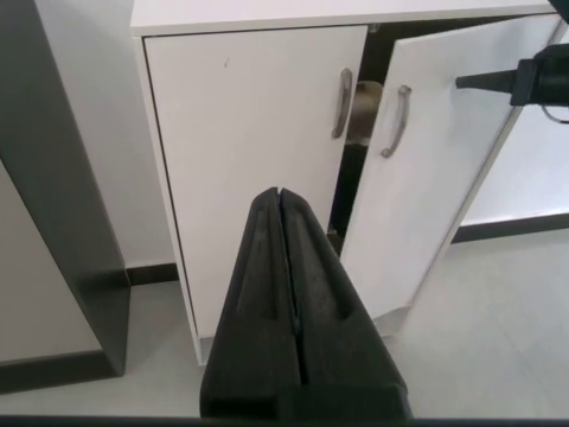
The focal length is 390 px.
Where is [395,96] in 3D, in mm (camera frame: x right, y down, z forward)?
(136, -144, 501)

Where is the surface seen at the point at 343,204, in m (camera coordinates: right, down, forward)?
(0.098, -0.015, 0.679)

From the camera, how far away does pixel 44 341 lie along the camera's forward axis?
2.378ft

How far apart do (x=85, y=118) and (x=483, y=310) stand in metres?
1.119

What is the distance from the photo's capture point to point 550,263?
50.04 inches

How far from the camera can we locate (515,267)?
1.247 meters

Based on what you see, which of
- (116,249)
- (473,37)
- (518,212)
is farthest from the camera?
(518,212)

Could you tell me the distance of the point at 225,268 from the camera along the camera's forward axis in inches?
26.89

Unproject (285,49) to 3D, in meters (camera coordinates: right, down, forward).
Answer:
(0.000, -0.183, 0.439)

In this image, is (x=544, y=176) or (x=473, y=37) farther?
(x=544, y=176)

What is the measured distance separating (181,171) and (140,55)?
16.0 centimetres

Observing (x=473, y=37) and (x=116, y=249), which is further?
(x=116, y=249)

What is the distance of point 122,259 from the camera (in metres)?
1.012

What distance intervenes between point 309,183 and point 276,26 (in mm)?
237

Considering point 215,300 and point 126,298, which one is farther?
point 126,298

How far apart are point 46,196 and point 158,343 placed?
22.10 inches

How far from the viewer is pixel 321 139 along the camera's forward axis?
541 millimetres

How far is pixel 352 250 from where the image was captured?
69.9cm

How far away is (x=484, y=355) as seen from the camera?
1053 millimetres

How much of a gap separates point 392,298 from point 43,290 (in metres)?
0.707

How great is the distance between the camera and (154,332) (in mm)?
997

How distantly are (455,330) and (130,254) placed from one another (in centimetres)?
89.9

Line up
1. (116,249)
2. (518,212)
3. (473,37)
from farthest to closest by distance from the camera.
(518,212)
(116,249)
(473,37)
